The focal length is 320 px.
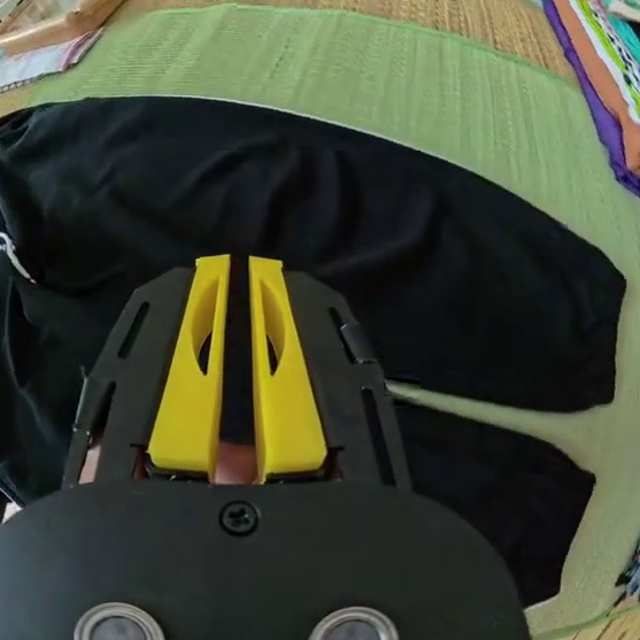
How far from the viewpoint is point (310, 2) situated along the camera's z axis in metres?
0.429

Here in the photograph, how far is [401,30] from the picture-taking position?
1.384ft

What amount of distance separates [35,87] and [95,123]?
0.330 meters

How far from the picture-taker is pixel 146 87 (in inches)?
15.32

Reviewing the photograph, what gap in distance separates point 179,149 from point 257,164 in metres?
0.119

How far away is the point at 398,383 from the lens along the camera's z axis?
0.339 metres

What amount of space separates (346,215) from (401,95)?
0.743 ft

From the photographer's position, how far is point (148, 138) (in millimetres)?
369

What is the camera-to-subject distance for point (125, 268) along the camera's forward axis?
1.102 ft

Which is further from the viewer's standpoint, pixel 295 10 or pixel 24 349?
pixel 295 10

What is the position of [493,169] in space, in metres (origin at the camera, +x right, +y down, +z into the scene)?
(0.248, -0.190, 0.387)

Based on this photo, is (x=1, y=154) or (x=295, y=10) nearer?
(x=1, y=154)

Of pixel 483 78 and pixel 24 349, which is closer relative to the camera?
pixel 24 349

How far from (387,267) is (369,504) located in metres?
0.318

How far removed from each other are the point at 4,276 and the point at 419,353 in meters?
0.564

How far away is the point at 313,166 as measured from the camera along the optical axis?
36.8cm

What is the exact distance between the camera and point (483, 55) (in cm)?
42.2

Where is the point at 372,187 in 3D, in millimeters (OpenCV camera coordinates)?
(69, -155, 370)

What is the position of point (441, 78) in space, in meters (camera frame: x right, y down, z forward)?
(0.216, -0.361, 0.409)

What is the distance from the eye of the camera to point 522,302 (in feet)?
1.172

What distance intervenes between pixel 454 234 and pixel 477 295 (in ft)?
0.246
